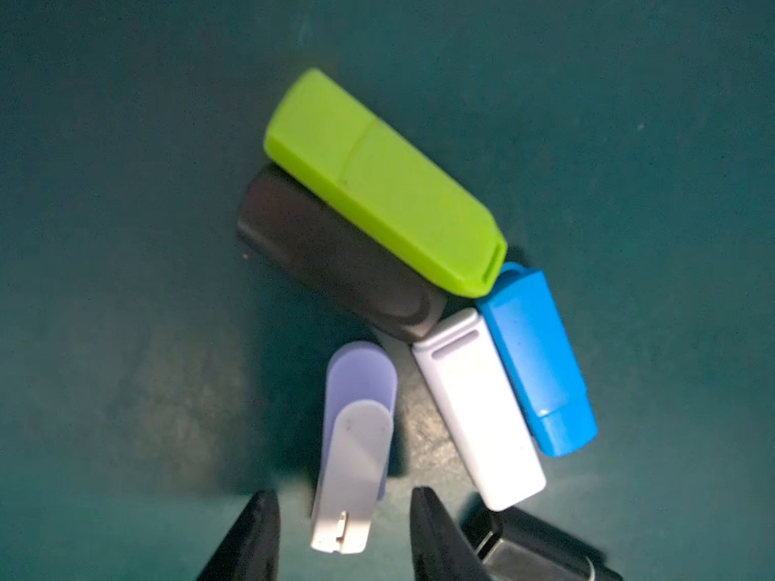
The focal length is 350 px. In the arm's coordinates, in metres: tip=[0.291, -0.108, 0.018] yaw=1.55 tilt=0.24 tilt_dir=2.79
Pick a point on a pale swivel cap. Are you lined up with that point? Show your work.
Pale swivel cap: pixel (353, 445)
Where the gripper would land: (348, 481)
Gap right in the image ≈ 0.001 m
Gap up in the image ≈ 0.015 m
Image right, in the arm's axes = (cos(yaw), sin(yaw)) = (cos(1.55), sin(1.55)) = (0.021, 1.000)
Image up, in the arm's axes = (-sin(yaw), cos(yaw)) = (-1.000, 0.021)
Move = gap right × image right + gap up × image up = 0.001 × (0.021, 1.000) + 0.015 × (-1.000, 0.021) = (-0.015, 0.001) m
Target = tip + move = (0.291, -0.108) + (-0.015, 0.001) = (0.276, -0.107) m
Length of the move = √((-0.015)² + 0.001²) = 0.015 m
Lined up (within 0.02 m)? 0.015 < 0.02, so yes
